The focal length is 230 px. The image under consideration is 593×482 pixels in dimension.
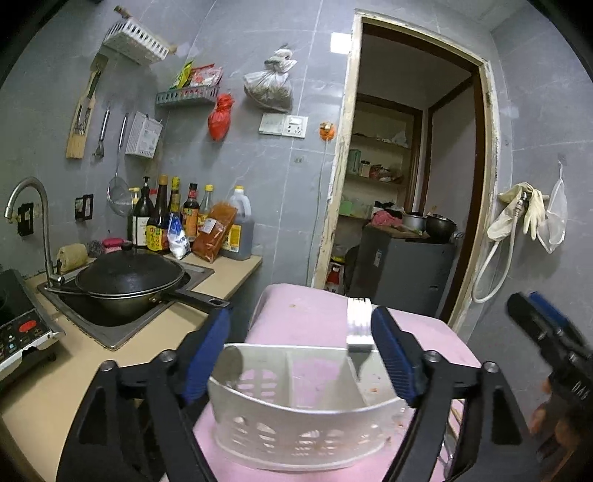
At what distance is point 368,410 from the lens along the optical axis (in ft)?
0.41

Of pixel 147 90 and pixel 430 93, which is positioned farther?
pixel 430 93

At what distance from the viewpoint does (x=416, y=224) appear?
1.39m

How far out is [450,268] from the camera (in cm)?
119.3

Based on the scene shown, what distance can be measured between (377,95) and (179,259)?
2.12 m

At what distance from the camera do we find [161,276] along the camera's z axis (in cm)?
44.5

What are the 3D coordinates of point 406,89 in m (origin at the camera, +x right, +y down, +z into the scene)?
(1.039, -1.543, 1.603)

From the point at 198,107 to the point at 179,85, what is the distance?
14.1cm

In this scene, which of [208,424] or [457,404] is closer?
[208,424]

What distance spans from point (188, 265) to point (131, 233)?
0.30 m

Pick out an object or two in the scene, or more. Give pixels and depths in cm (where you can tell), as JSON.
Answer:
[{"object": "pink-covered table", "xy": [308, 315], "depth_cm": 46.6}, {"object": "doorway", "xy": [408, 185], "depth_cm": 189.1}, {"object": "white slotted utensil holder", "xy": [297, 412], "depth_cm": 12.0}, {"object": "black wok", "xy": [130, 278], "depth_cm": 39.0}, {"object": "induction cooker", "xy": [19, 326]}, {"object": "counter", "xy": [74, 370]}]

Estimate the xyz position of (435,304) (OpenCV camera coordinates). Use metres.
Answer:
(0.873, 0.346, 1.236)

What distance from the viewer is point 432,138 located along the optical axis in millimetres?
1600

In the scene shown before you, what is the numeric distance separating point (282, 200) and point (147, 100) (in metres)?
0.70

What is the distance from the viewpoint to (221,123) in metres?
0.70

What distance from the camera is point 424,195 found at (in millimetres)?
1731

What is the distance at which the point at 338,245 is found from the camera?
83.54 inches

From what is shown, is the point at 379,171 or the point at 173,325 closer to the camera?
the point at 173,325
